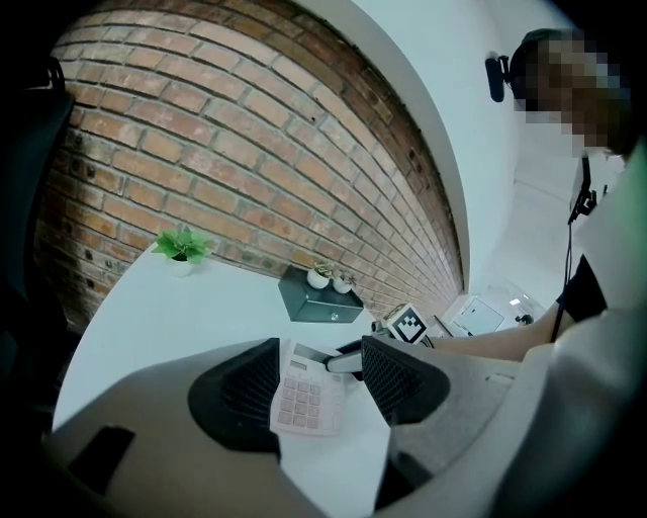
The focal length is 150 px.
Q1. Distance of pixel (258, 204) from the lens?
A1. It's about 36.3 cm away.

Q2. Let me know how far beyond pixel (239, 220) pixel (383, 285) sits along the viewing direction.
A2. 46.0 cm farther.

Q3. How far is pixel (264, 247) from where the picture was taken?
A3. The camera is 42.6 cm from pixel (264, 247).

Q4. Which object, pixel (447, 271) or pixel (242, 281), has more distance to the camera?
A4. Probably pixel (447, 271).

Q5. how far away is pixel (279, 118) from the camera in this shot
A5. 27.9 cm.

Q6. I'm wondering how far pixel (239, 220) is from pixel (242, 281).
A6. Approximately 16.2 cm.

